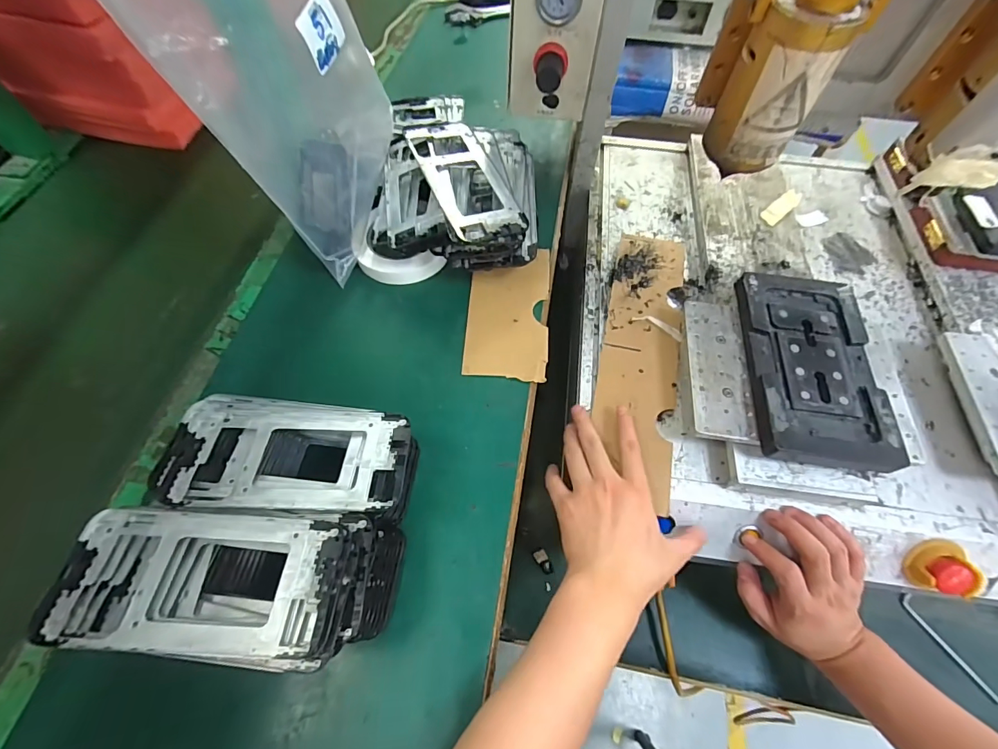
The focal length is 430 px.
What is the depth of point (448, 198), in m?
0.421
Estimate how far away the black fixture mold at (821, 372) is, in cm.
40.5
